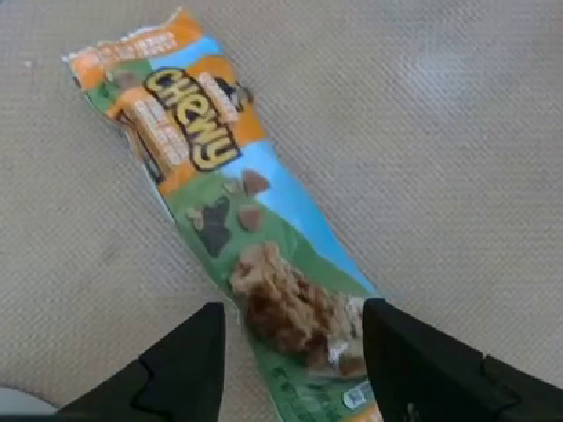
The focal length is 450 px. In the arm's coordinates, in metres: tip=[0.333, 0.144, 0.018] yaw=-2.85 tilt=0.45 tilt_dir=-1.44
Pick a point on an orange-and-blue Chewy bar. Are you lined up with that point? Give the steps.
Orange-and-blue Chewy bar: pixel (246, 244)
Going straight down, the gripper lands at: (287, 312)
Gap right in the image: about -0.011 m
Gap up in the image: about 0.018 m
Image right, in the arm's axes = (cos(yaw), sin(yaw)) = (cos(-2.85), sin(-2.85)) = (-0.958, -0.287)
Image up, in the arm's axes = (-sin(yaw), cos(yaw)) = (0.287, -0.958)
Move = gap right * image right + gap up * image up = -0.011 * (-0.958, -0.287) + 0.018 * (0.287, -0.958) = (0.016, -0.014) m
Target = tip + move = (0.333, 0.144) + (0.016, -0.014) = (0.349, 0.130) m
Distance to move = sqrt(0.016^2 + (-0.014)^2) = 0.021 m
Lined up (within 0.02 m)? 0.021 >= 0.02, so no
